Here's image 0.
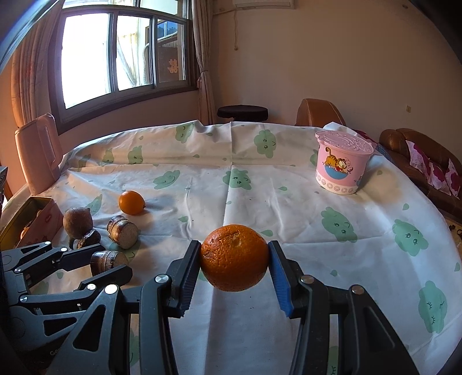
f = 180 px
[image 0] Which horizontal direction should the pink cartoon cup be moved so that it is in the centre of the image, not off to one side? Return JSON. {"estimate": "left"}
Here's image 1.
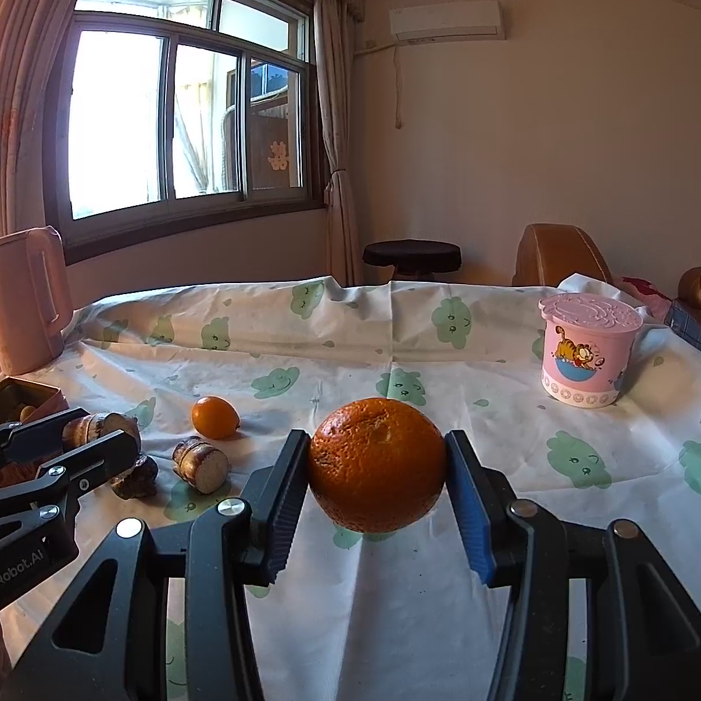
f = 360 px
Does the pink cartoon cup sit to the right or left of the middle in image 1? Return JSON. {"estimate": "right"}
